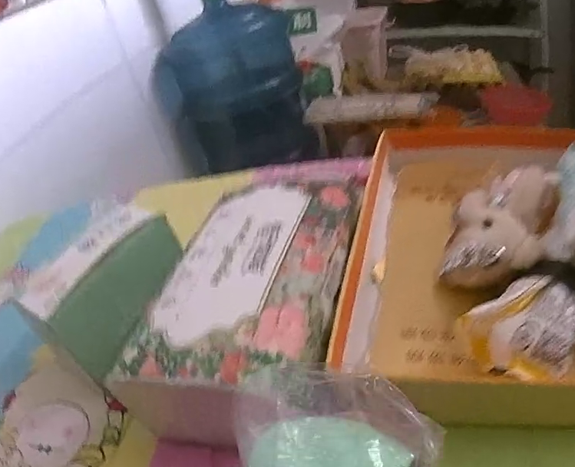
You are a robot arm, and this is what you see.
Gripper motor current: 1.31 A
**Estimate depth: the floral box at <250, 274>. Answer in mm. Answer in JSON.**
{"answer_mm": 202}

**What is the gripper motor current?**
1.31 A

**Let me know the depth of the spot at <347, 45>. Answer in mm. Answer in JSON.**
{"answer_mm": 1299}

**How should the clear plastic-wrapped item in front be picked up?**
Grip it gently through to the item inside, since the loose clear plastic could slip or tear.

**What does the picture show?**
A slightly blurry view of a colourful tabletop with several boxes, one open with a small plush toy and wrapped items inside, and a large blue water jug behind.

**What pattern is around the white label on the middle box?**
Pink flowers with green leaves

